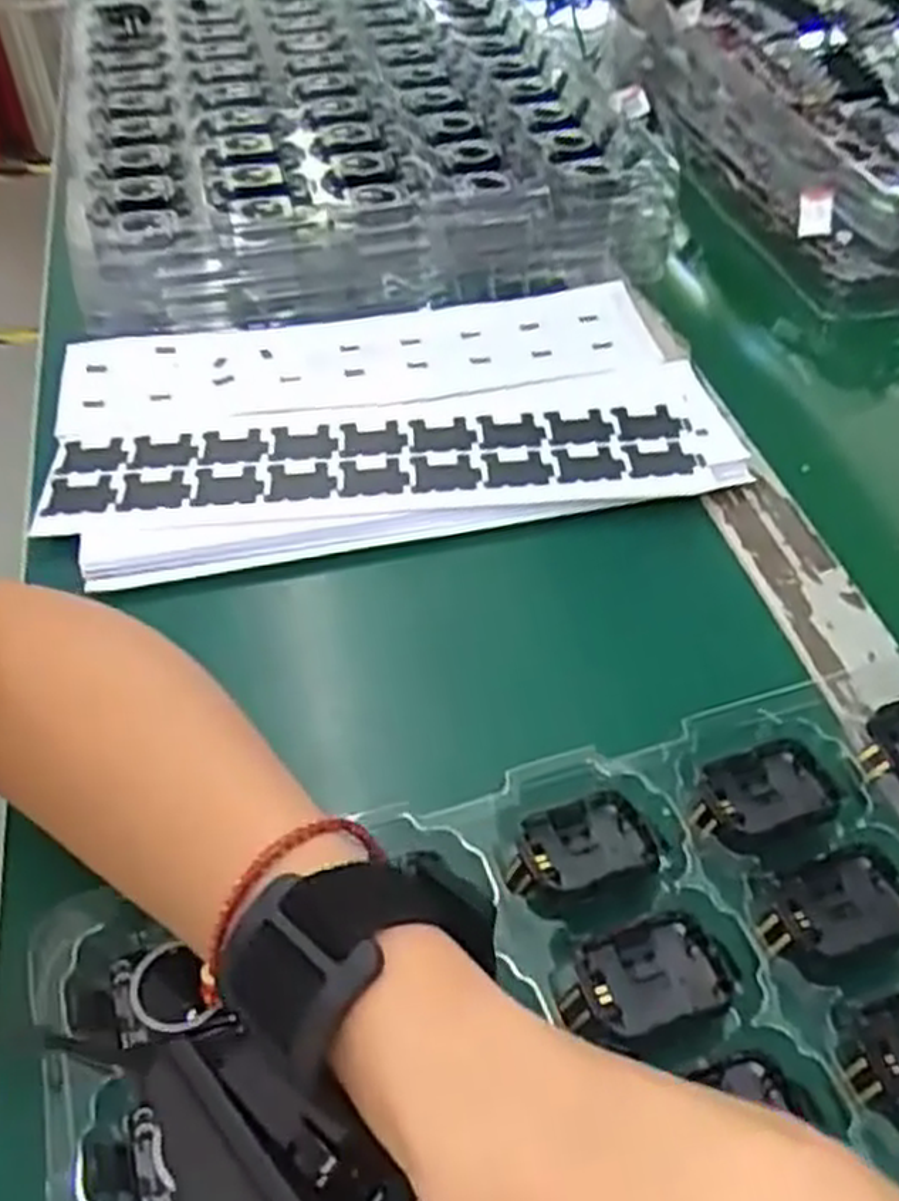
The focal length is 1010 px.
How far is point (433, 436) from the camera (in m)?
0.487
